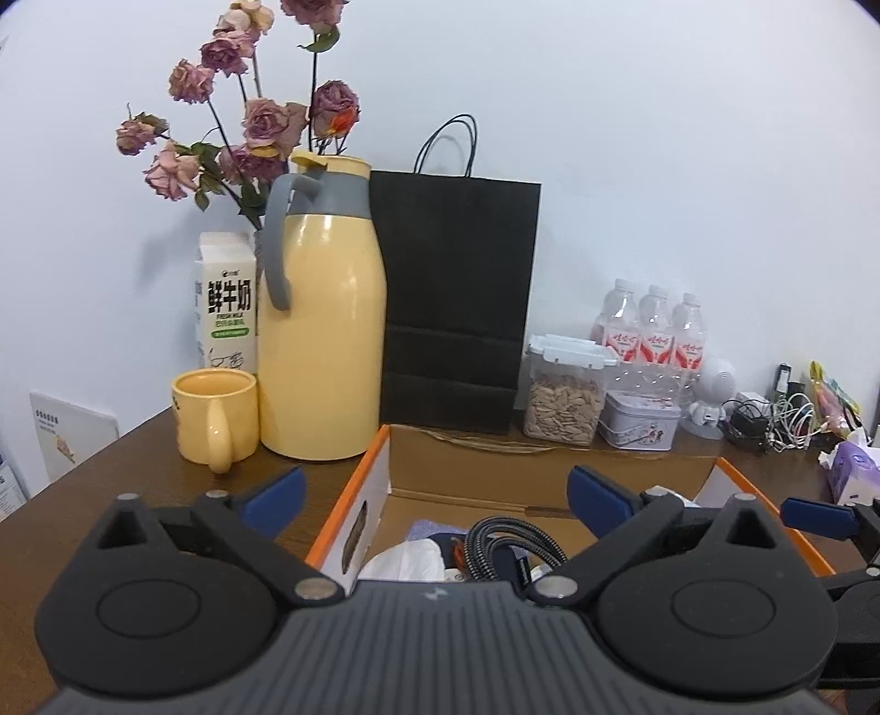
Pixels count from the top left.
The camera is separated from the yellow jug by 36.7 cm.
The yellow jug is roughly 13.1 cm across.
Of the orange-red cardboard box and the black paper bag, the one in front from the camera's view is the orange-red cardboard box.
